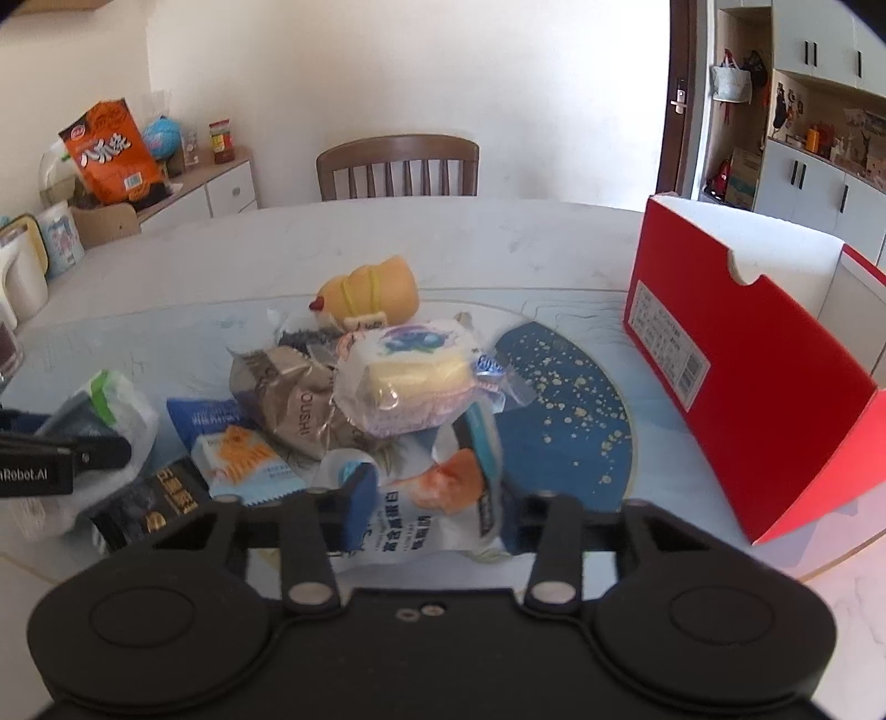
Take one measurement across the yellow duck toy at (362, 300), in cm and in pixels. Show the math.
Real span ≈ 6.7 cm
Opposite edges: (322, 313), (416, 284)
Span in pixels = √((416 - 322)² + (313 - 284)²) = 98 px
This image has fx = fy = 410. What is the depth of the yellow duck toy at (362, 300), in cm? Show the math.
Distance from the camera = focal length · real span / span in pixels = 410 · 6.7 / 98 = 28.0 cm
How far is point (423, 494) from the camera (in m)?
0.134
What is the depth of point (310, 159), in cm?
107.2
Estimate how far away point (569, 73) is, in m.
0.891
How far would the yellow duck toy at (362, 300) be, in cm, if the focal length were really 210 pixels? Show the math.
Distance from the camera = focal length · real span / span in pixels = 210 · 6.7 / 98 = 14.4 cm
